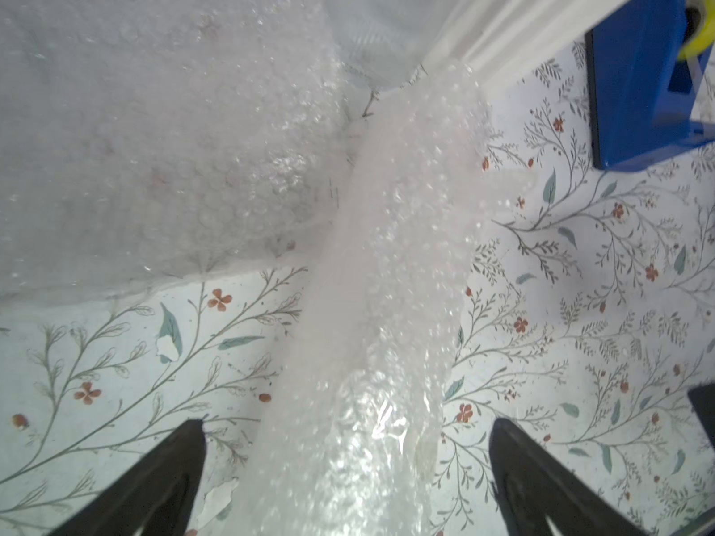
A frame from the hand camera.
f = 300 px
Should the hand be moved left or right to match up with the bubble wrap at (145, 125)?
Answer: left
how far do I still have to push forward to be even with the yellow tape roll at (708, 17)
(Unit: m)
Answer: 0.218 metres
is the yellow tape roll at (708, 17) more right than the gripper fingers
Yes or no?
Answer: yes
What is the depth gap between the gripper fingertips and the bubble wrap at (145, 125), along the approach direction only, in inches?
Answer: 5.4 inches
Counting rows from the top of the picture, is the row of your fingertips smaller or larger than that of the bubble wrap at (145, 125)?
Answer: larger
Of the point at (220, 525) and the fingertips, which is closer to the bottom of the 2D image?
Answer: the point at (220, 525)
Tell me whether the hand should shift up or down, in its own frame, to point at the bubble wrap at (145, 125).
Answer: up
